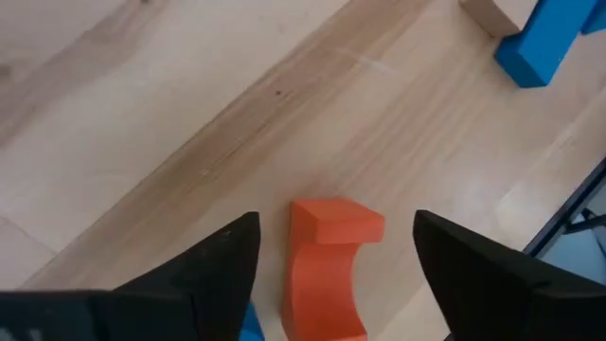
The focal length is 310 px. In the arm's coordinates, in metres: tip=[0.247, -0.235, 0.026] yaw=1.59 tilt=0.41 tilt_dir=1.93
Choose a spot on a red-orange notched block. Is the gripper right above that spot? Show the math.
Red-orange notched block: pixel (327, 269)
Where the gripper would land: (323, 218)
Gap right in the image ≈ 0.005 m
Gap up in the image ≈ -0.027 m
Image right, in the arm's axes = (cos(yaw), sin(yaw)) = (cos(1.59), sin(1.59)) = (-0.019, 1.000)
Image up, in the arm's axes = (-sin(yaw), cos(yaw)) = (-1.000, -0.019)
Move = gap right × image right + gap up × image up = 0.005 × (-0.019, 1.000) + (-0.027) × (-1.000, -0.019) = (0.027, 0.006) m
New position = tip + move = (0.247, -0.235) + (0.027, 0.006) = (0.274, -0.229) m
Distance to move = √(0.027² + 0.006²) = 0.028 m
Lined up (within 0.02 m)? 0.028 ≥ 0.02, so no
